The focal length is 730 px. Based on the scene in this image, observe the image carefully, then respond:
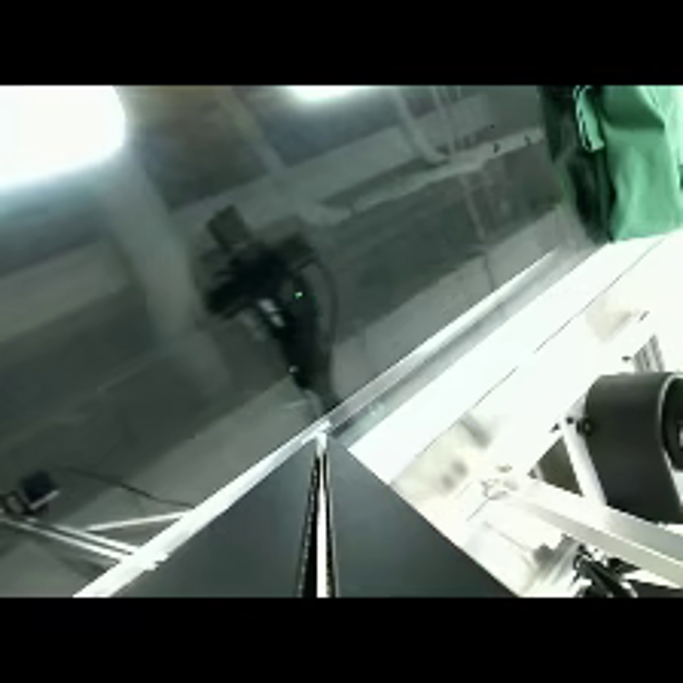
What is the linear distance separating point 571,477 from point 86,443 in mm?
451

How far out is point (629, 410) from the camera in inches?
25.37

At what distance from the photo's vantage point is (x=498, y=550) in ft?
1.959

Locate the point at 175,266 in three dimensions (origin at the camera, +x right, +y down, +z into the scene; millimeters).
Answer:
(-84, -51, 432)

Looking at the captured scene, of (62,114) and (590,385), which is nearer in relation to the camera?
(62,114)

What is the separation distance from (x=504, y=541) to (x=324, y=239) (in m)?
0.294

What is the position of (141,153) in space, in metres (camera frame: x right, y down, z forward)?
(-0.101, -0.115, 0.421)

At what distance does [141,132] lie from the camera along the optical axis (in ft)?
1.382

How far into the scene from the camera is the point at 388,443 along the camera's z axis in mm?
536

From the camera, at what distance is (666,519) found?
25.67 inches

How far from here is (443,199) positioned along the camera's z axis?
59.6cm

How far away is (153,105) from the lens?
16.83 inches

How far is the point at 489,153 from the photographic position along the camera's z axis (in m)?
0.638

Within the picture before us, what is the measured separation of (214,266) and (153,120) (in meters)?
0.092

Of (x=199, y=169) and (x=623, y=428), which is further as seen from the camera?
(x=623, y=428)

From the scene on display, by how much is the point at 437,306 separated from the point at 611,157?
32.2 cm

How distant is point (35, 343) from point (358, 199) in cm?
25.7

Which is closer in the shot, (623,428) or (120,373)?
(120,373)

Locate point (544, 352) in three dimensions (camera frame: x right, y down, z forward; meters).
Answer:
(0.208, -0.001, 0.674)

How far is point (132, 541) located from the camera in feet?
1.340

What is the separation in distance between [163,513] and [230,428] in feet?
0.216
